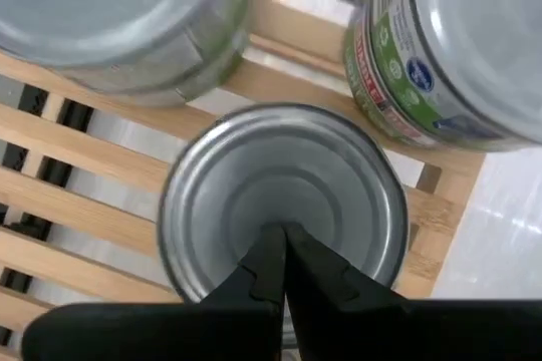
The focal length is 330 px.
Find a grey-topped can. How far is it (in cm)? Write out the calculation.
Position in the image: (284, 164)
Edge pixels: (159, 208), (402, 189)
Size in the image = sqrt((402 - 159)**2 + (208 - 189)**2) = 244 px
Real size ~ 9.5 cm
Depth = focal length * real size / size in the image = 330 * 9.5 / 244 = 12.8 cm
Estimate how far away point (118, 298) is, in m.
0.151
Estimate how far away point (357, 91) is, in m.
0.129
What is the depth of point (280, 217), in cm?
12.4
